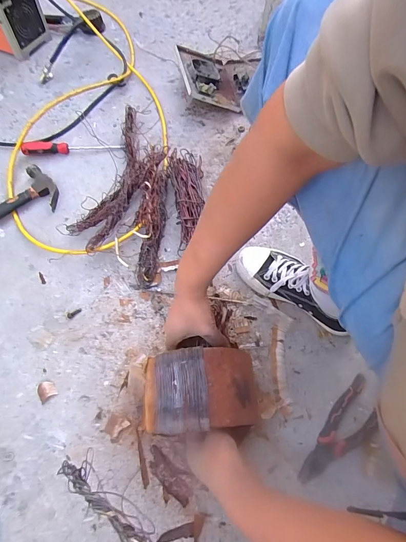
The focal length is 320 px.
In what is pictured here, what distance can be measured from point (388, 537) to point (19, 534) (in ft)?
1.558

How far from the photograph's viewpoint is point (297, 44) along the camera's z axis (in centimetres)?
29.4

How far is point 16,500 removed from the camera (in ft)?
1.505

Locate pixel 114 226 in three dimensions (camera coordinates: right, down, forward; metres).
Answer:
(-0.175, -0.088, 0.628)

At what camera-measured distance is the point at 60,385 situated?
531 mm

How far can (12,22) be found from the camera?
0.832 m

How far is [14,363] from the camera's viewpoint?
0.541 m

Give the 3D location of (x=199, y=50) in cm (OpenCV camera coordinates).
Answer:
(-1.0, -67.0, 96.3)

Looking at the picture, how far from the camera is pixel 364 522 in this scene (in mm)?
256

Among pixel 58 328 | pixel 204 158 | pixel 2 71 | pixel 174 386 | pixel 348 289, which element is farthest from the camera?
pixel 2 71

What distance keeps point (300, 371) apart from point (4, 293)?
0.562 m

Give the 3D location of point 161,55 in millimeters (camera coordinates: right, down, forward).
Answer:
(-123, -643, 949)

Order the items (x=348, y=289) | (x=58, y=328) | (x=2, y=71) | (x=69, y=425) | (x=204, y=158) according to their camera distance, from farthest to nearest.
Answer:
(x=2, y=71), (x=204, y=158), (x=58, y=328), (x=69, y=425), (x=348, y=289)

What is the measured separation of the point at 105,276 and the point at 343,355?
47.0 cm

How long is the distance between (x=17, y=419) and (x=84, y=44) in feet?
3.362

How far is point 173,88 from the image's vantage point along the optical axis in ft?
2.942

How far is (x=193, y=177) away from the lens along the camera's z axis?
27.16 inches

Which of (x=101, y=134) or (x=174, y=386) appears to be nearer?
(x=174, y=386)

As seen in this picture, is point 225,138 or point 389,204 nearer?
point 389,204

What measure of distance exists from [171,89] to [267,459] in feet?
3.008

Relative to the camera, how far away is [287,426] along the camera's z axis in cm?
51.8

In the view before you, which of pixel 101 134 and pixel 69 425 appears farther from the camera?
pixel 101 134

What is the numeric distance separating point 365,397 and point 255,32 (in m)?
1.135
